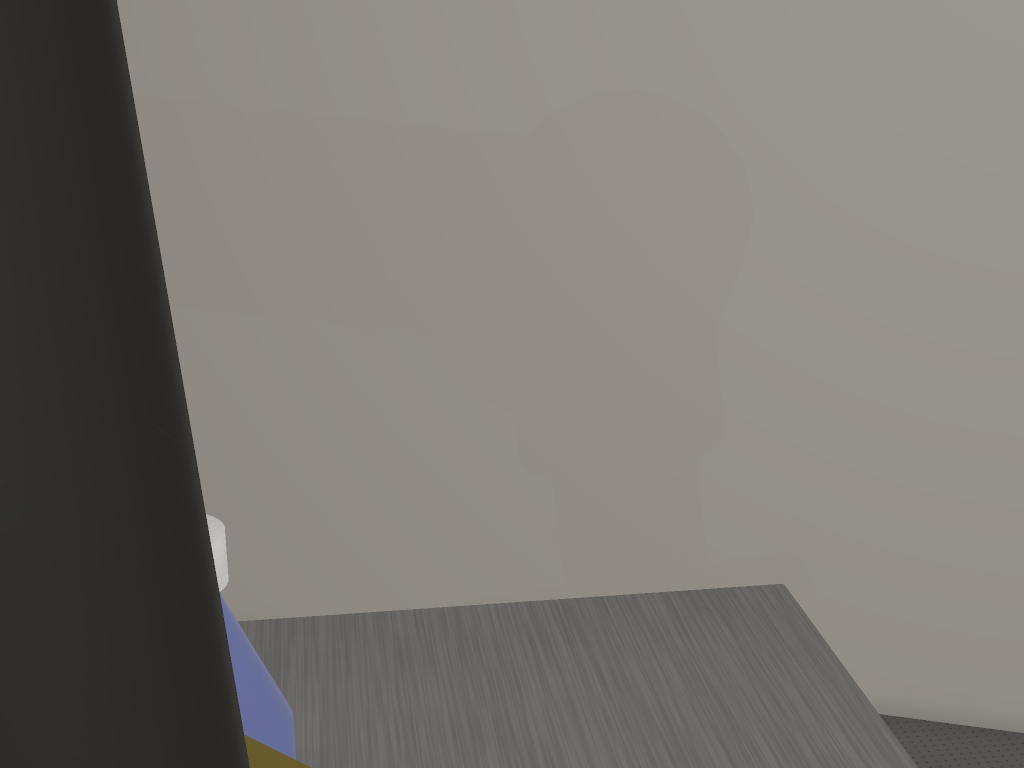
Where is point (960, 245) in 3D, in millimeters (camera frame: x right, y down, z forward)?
(652, -201, 2258)

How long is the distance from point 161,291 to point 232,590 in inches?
102.98

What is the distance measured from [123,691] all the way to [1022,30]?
2117 mm

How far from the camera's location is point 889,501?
2398mm

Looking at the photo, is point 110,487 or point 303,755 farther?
point 303,755

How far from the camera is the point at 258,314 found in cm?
263.9

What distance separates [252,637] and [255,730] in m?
0.339

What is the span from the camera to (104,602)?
0.251 metres

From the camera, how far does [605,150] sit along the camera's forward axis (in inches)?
93.60

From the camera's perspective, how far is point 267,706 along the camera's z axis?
14.85 inches

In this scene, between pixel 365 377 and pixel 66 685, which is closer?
pixel 66 685

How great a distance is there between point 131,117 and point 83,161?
0.021 metres

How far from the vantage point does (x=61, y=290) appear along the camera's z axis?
0.239 m

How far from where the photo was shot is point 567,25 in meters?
2.341

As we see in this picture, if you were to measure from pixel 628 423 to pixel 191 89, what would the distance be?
90.3 centimetres

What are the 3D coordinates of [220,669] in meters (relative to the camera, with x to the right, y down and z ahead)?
(-0.052, 0.051, 0.279)

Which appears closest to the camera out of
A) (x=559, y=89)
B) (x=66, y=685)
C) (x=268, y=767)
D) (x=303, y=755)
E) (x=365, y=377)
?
(x=66, y=685)

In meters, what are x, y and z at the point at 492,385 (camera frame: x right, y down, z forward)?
(-0.032, 0.002, 2.545)

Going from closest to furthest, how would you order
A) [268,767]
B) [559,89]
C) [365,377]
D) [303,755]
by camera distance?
[268,767] < [303,755] < [559,89] < [365,377]

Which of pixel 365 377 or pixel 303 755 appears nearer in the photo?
pixel 303 755

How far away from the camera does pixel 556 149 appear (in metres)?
2.400

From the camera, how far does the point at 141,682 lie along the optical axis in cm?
25.7

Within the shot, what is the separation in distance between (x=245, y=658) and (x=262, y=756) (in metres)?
0.047
